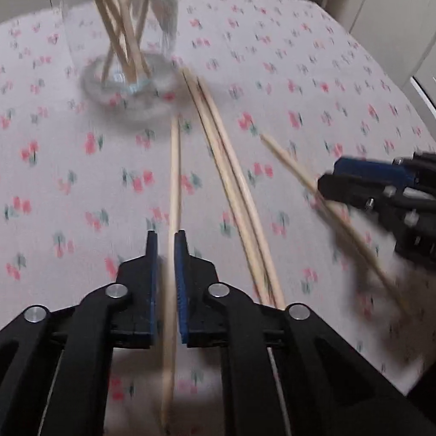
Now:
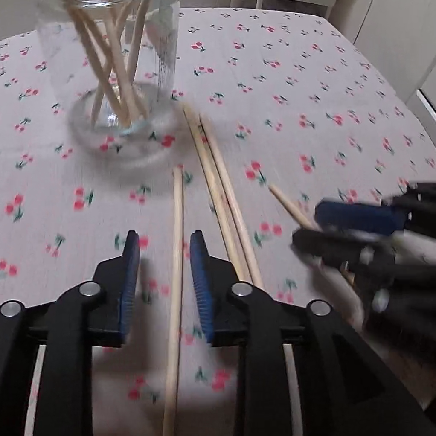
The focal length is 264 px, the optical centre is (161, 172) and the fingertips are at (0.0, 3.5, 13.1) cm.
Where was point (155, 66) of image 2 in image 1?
[158, 37]
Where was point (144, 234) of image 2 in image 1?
[148, 171]
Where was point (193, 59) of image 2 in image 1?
[191, 33]
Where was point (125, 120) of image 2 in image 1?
[131, 76]
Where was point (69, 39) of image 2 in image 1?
[84, 9]
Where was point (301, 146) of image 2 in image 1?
[289, 106]
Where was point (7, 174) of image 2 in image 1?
[23, 127]
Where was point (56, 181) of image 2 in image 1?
[69, 129]
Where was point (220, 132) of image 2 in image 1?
[216, 92]
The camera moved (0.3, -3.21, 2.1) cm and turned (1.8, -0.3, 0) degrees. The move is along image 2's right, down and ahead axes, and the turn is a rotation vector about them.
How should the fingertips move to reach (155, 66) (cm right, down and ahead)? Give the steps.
In image 1: (158, 37)
Lens distortion: too large to triangulate
Estimated depth ~ 15.2 cm
Right of the camera ~ -0.3 cm
Down from the camera ~ -6.5 cm
From the fingertips = (right, down, depth) - fingertips = (-0.3, -6.5, 15.2) - (0.0, 3.5, 13.1) = (-0.3, -10.0, 2.1) cm
Would closing now pinch that exact spot? no
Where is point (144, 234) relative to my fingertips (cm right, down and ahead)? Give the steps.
In image 1: (148, 171)
Lens distortion: small
Corrected for the turn = (148, 171) rotated by (-1.8, 0.3, 0) degrees = (149, 179)
Parallax in y = 179 - 234 = -55 px
Pixels from centre = 179 - 172 = 7 px
Depth = (focal length * move down - pixels from centre * move ahead) / parallax = (264 * (-3.21) - 7 * 2.1) / (-55) = (-847.44 - 14.7) / (-55) = -862.14 / (-55) = 15.7 cm
Right of the camera = (x - centre x) * depth / focal length = (144 - 161) * 15.7 / 264 = -1.0 cm
Down from the camera = (y - centre y) * depth / focal length = (234 - 172) * 15.7 / 264 = 3.7 cm
From the fingertips = (right, down, depth) - fingertips = (-1.0, 3.7, 15.7) - (0.0, 3.5, 13.1) = (-1.0, 0.2, 2.6) cm
Would closing now pinch that exact spot? no
